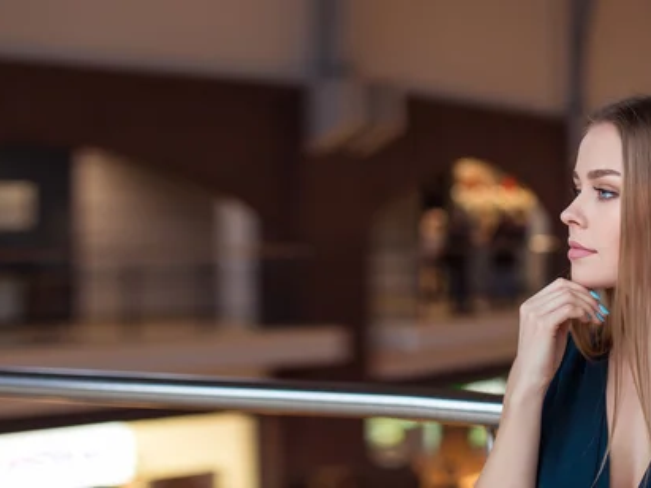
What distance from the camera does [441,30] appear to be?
11457mm

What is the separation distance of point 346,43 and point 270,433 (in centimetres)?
400

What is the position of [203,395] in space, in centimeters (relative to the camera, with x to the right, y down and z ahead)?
(-17, 21, 153)

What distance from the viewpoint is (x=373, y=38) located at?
11093mm

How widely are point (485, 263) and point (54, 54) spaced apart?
229 inches

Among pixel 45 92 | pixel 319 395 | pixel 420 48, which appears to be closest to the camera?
pixel 319 395

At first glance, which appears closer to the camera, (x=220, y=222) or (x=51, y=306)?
(x=51, y=306)

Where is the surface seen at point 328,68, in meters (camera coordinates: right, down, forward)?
(0.03, -1.72, 10.73)

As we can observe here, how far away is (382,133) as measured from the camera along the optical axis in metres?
10.9

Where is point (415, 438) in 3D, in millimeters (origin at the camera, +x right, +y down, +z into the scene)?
(1077, 2315, 12985)

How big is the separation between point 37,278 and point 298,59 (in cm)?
335

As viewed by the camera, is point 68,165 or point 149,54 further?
point 68,165

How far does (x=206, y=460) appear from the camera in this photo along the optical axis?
10697 mm

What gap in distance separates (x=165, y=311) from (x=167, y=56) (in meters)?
3.42

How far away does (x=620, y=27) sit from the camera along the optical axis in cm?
753

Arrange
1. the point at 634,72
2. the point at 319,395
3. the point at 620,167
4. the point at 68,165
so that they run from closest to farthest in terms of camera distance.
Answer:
the point at 620,167 → the point at 319,395 → the point at 634,72 → the point at 68,165

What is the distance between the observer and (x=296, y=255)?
11.2 meters

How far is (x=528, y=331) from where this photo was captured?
130 cm

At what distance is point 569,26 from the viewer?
422 inches

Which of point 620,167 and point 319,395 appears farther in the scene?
point 319,395

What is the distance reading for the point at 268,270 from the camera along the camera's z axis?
37.0 ft

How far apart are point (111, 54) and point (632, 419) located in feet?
30.1

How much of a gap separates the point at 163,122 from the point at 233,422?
306cm
